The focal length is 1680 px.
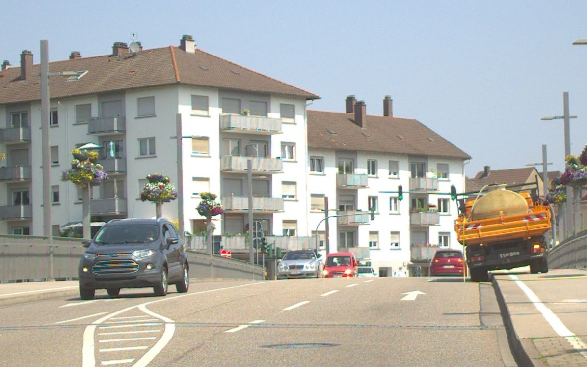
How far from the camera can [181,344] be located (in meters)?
17.6

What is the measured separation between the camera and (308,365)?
15.1 meters

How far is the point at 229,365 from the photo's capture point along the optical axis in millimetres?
15164

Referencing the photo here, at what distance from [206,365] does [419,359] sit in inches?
80.2

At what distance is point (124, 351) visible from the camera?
55.3 ft

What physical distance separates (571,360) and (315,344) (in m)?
4.34

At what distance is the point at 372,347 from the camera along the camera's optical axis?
56.5 ft

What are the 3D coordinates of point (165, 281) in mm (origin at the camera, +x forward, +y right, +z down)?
(34706, -2648, 2015)

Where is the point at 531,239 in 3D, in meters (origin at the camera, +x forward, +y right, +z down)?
(44.08, 6.24, 1.46)

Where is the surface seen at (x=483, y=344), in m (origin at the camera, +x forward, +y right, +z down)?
(17.66, 2.00, 1.68)

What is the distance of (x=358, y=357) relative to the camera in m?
15.8

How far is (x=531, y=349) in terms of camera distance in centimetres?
1675

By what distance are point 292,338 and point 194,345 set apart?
1485 millimetres

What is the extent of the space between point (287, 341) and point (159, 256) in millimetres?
16234

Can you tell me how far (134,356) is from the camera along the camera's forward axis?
1615 centimetres

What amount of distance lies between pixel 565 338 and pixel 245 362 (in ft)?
10.3

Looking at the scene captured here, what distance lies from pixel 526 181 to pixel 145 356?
3087 cm

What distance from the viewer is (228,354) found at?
16.3m
